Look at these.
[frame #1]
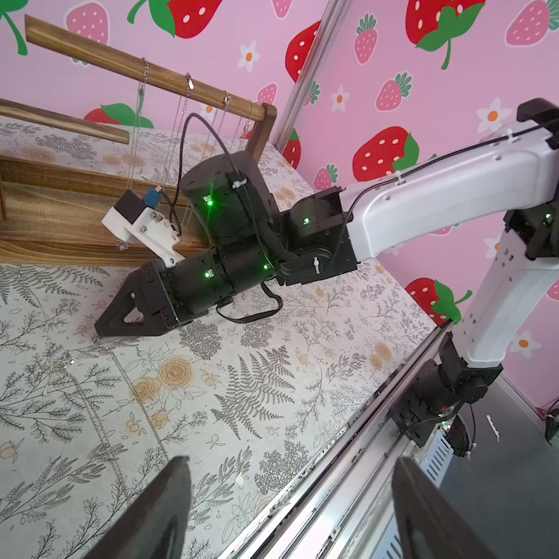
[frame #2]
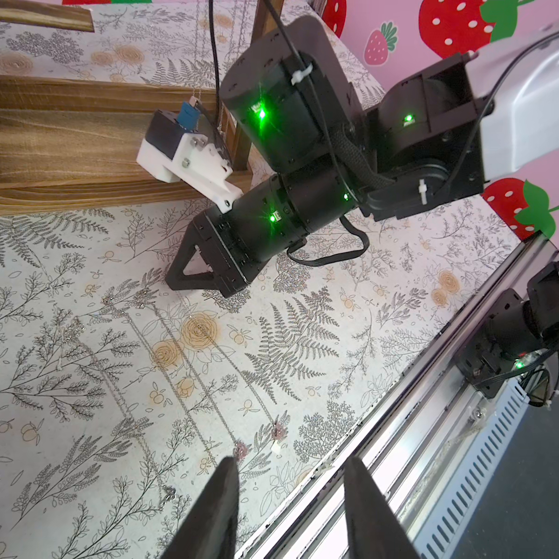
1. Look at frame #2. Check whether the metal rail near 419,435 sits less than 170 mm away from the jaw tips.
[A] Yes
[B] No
B
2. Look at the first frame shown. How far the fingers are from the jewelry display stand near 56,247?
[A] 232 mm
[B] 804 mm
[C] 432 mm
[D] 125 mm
C
